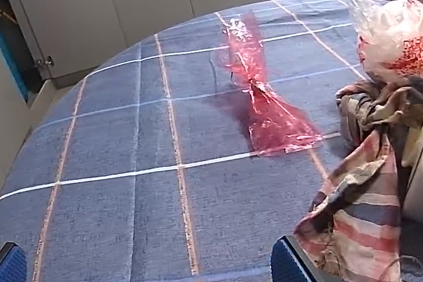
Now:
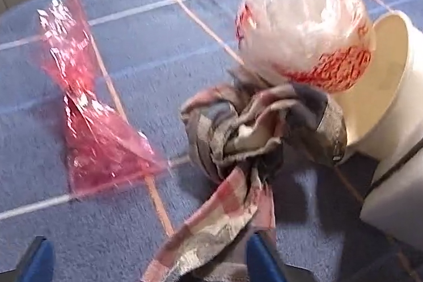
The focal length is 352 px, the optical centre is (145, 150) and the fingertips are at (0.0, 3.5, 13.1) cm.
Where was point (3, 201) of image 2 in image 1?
[195, 155]
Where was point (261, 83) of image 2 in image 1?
[385, 82]
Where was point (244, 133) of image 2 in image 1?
[379, 108]
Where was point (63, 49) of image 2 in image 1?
[244, 52]
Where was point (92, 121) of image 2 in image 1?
[271, 101]
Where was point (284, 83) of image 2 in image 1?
[399, 77]
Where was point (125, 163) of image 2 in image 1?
[292, 133]
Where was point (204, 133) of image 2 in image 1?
[353, 109]
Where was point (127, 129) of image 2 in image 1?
[294, 111]
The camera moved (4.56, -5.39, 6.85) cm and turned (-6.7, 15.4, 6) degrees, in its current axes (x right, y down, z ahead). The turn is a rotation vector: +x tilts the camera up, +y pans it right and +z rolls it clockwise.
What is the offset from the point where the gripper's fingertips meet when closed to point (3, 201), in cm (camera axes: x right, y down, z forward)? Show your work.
Same point in image 1: (195, 155)
Lens distortion: too large to triangulate
Estimated depth ≈ 18.1 cm
Right of the camera ≈ -7.8 cm
Down from the camera ≈ 2.8 cm
Offset = (right, down, depth) − fingertips = (-7.8, 2.8, 18.1) − (0.0, 3.5, 13.1) = (-7.8, -0.7, 5.0) cm
Between the fingers? no
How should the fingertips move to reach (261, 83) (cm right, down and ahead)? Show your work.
Same point in image 1: (385, 82)
Lens distortion: too large to triangulate
Estimated depth ≈ 15.3 cm
Right of the camera ≈ 5.3 cm
Down from the camera ≈ -3.1 cm
Offset = (right, down, depth) − fingertips = (5.3, -3.1, 15.3) − (0.0, 3.5, 13.1) = (5.3, -6.6, 2.2) cm
Between the fingers? no
